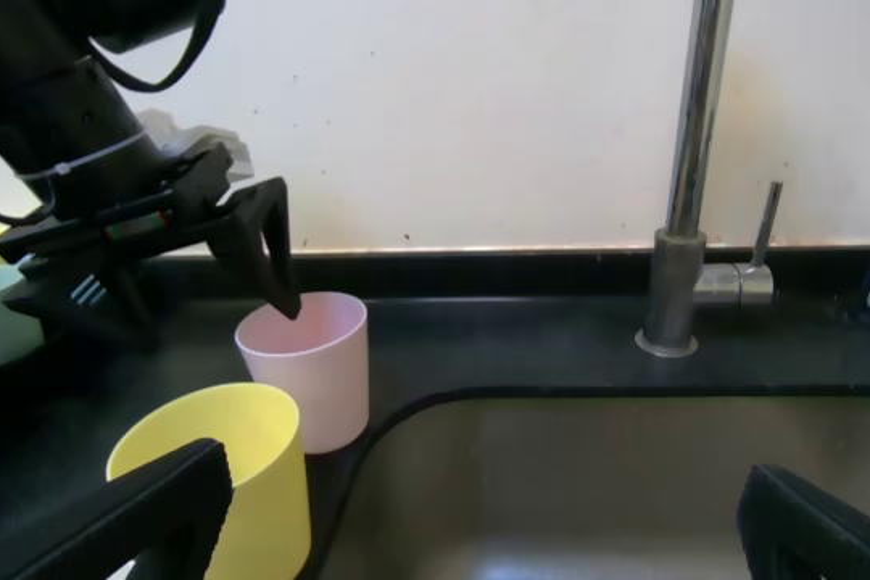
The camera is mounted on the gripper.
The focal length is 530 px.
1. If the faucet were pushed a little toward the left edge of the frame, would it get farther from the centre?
no
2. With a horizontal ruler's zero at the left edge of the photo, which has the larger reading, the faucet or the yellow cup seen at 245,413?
the faucet
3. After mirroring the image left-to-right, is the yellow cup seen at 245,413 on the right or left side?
right
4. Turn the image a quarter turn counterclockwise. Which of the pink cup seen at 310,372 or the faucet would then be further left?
the faucet
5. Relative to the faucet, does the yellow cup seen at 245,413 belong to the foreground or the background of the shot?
the foreground
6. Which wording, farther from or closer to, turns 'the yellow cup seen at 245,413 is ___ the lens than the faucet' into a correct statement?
closer to
